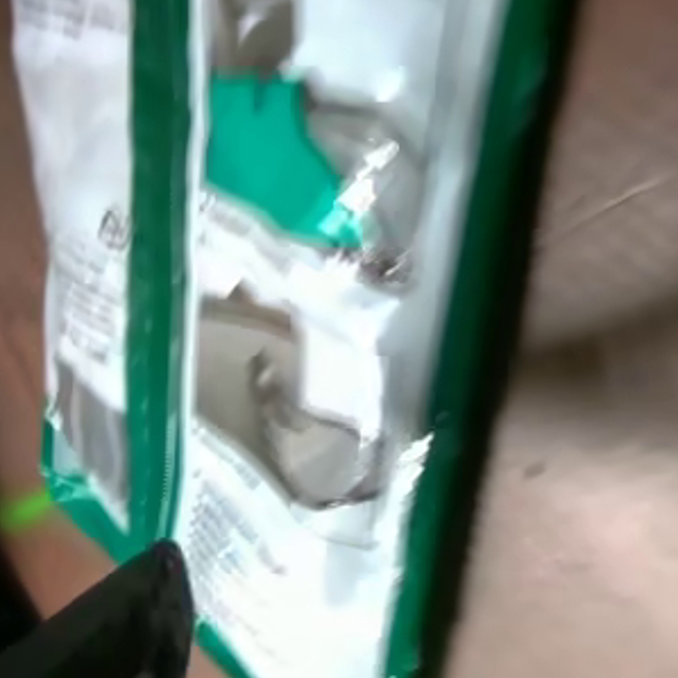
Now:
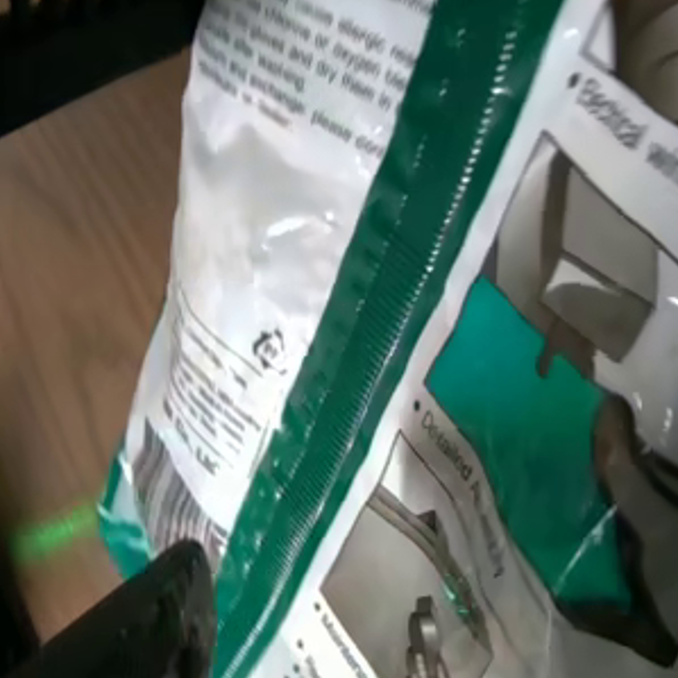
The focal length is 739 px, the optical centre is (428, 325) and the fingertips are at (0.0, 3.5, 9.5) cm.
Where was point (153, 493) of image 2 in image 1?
[73, 423]
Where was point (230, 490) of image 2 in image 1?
[115, 372]
